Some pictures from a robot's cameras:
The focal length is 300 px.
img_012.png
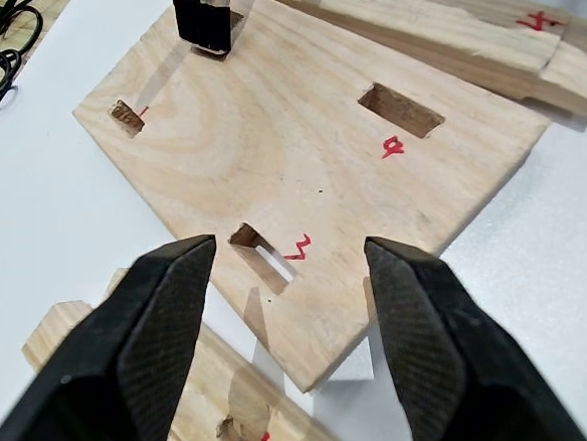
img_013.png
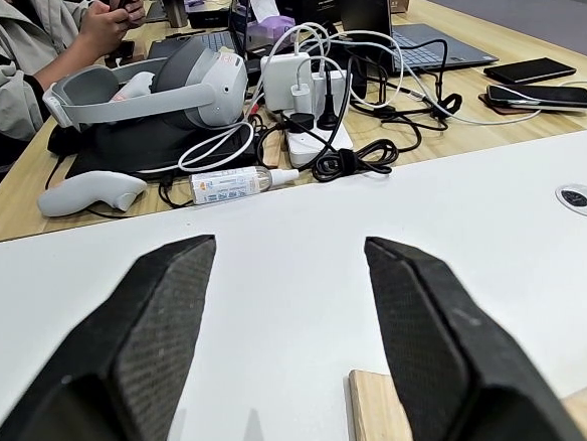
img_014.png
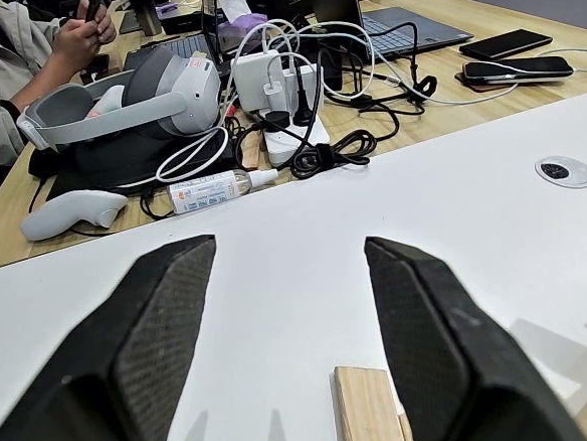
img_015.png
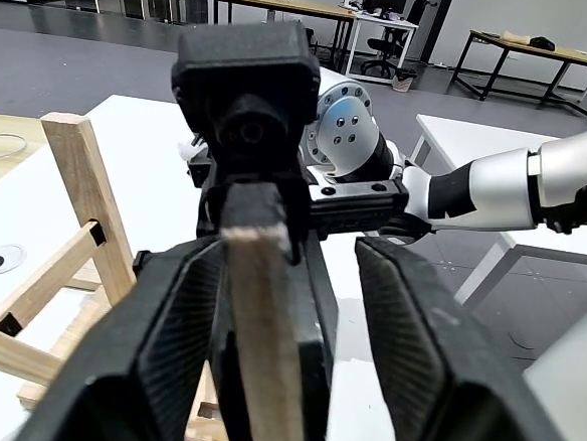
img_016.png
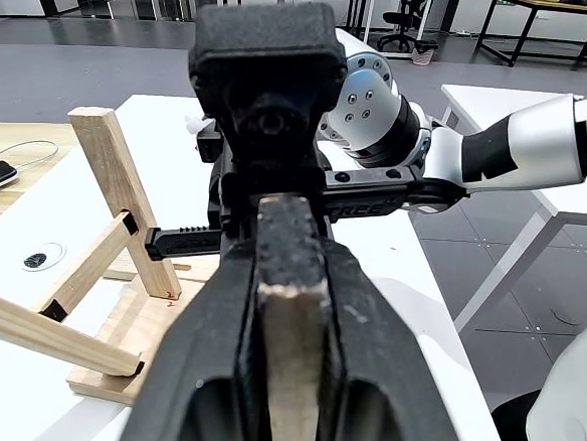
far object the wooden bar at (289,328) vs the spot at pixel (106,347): spot at pixel (106,347)
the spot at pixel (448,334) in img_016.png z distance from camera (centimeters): 37.6
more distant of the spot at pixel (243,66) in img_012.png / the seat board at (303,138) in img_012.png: spot at pixel (243,66) in img_012.png
